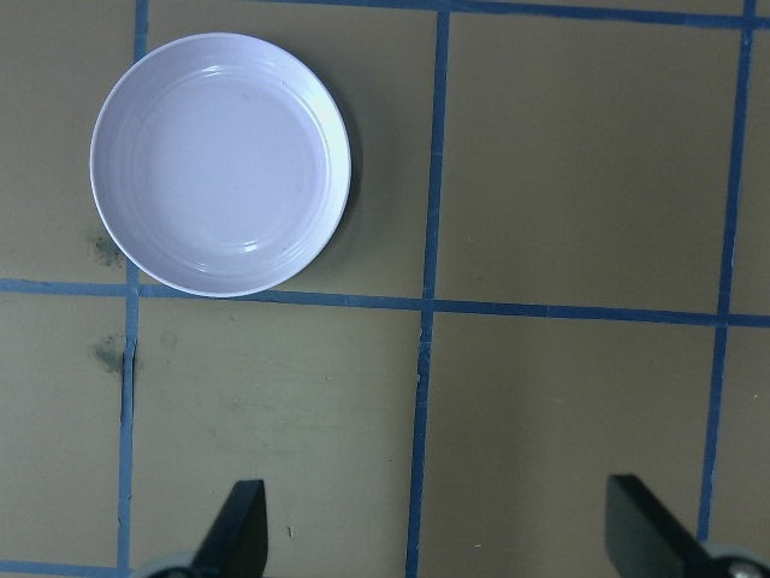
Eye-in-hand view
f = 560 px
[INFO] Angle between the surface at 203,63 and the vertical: 53 degrees
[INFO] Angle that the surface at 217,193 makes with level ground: 1 degree
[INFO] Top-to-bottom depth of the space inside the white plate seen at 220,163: 2.2 cm
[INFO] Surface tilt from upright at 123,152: 61 degrees
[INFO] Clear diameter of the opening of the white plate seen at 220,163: 18.9 cm
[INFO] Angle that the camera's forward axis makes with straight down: 3 degrees
